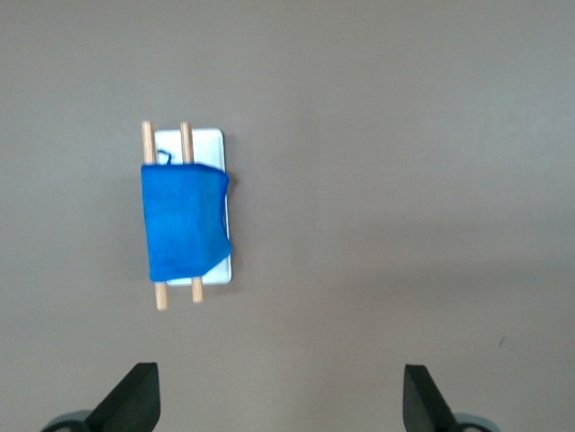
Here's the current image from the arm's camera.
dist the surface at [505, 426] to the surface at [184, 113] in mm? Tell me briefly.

The estimated distance from the surface at [184, 113] to the surface at [505, 426] is 748 millimeters.

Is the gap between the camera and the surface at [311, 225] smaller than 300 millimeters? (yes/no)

no

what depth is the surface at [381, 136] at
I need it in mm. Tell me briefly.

Measured from the camera, the surface at [381, 136] is 648 millimeters away.

